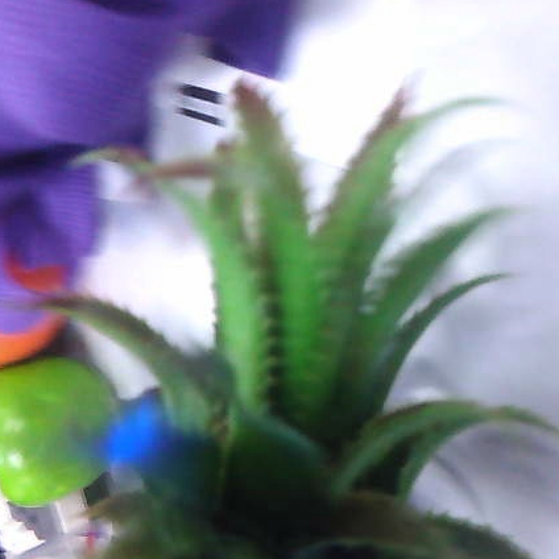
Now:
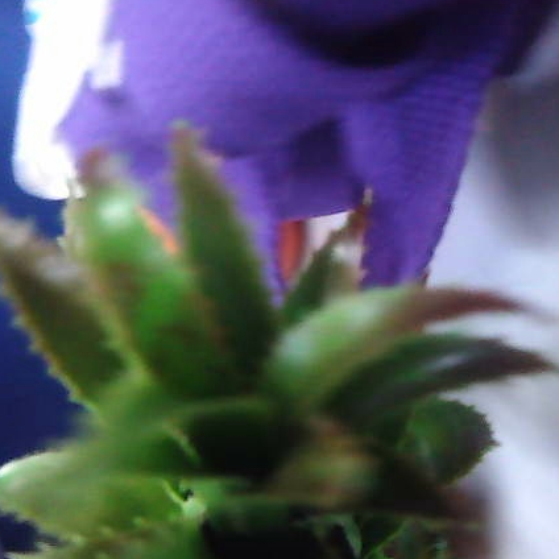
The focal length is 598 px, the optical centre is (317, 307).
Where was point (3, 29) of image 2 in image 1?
out of view
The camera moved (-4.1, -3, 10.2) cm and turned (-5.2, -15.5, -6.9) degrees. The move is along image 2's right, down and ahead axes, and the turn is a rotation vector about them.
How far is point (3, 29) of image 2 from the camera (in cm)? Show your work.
In image 1: out of view, so can't triangulate
Depth ≈ 36.8 cm
